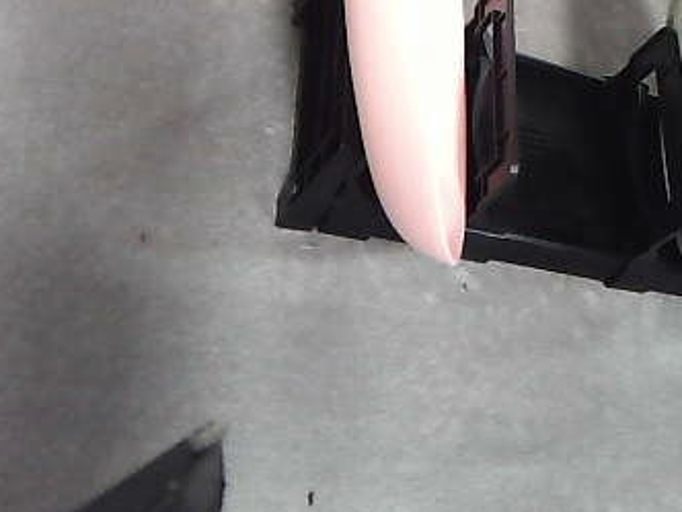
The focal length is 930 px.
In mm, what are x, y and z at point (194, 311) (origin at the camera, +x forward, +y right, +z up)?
(384, -58, -22)

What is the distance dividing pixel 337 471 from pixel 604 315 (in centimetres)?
16.2

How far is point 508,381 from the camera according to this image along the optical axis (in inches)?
16.70

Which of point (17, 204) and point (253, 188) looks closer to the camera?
point (17, 204)

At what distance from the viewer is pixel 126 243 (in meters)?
0.385

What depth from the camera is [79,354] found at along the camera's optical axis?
0.364 meters

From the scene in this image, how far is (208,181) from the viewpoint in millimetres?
406

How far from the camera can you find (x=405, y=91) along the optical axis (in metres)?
0.287

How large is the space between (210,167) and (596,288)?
0.199m

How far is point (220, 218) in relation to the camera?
40.2 cm

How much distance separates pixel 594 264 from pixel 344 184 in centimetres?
14.8

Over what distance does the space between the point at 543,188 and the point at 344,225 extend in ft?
0.371

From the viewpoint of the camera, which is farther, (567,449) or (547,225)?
(547,225)

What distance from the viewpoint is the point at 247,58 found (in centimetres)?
43.4

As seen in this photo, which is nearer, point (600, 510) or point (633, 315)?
point (600, 510)

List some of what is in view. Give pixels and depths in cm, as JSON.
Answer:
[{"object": "rack", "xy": [563, 175], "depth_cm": 46.7}]

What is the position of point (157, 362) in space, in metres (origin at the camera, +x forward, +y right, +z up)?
(0.373, -0.070, -0.041)

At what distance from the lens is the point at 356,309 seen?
410 millimetres
